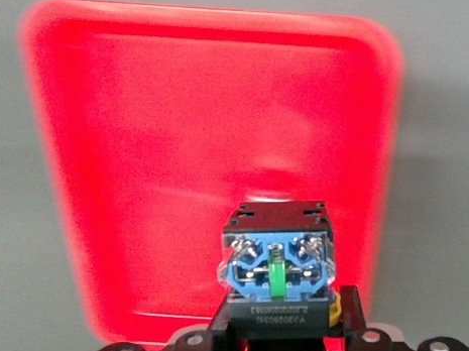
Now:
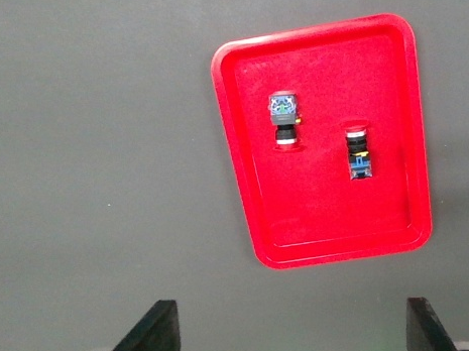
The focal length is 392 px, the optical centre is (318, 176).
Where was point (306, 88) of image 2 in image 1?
[201, 106]
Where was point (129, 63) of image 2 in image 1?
out of view
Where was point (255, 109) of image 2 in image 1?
[113, 119]
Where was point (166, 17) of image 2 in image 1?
out of view
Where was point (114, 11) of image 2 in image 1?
out of view
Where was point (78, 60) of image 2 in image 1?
out of view
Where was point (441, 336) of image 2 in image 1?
on the gripper
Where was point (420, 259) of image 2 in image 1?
out of view
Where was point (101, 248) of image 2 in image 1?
out of view
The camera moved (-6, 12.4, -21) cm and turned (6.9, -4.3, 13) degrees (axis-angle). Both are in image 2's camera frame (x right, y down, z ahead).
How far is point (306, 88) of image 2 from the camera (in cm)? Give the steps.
Match in image 1: (201, 106)
Lens distortion: small
Without the rotation = (201, 106) rotated by (-6.9, 4.3, -13) degrees = (226, 178)
Parallax in y = 178 - 88 = 90 px
Pixels from centre = 178 - 176 = 2 px
Depth = (focal length * move down - pixels from centre * move ahead) / parallax = (392 * 12.4 - 2 * (-21)) / 90 = (4860.8 - (-42)) / 90 = 4902.8 / 90 = 54.5 cm
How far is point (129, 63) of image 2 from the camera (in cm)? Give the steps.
Match in image 1: out of view, so can't triangulate
Depth: about 53.3 cm
